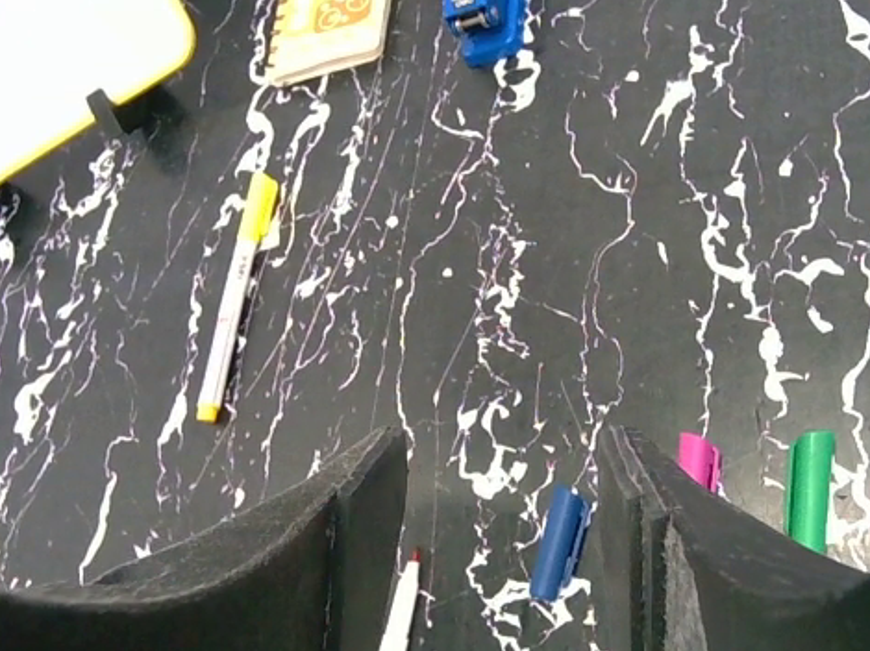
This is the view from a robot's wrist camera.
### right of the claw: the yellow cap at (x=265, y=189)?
No

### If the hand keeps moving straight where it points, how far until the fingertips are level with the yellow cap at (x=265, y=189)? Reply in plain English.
The remaining forward travel before the fingers are even with the yellow cap at (x=265, y=189) is 0.248 m.

